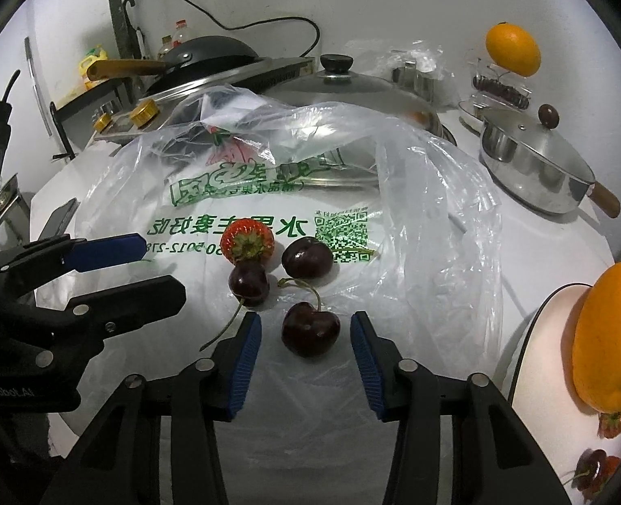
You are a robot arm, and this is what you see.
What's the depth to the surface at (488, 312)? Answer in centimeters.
12.8

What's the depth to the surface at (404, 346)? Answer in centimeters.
12.0

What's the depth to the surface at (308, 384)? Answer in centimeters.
11.4

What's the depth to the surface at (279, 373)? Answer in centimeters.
11.9

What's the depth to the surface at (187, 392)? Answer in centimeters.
6.1

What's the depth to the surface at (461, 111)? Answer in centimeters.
31.7

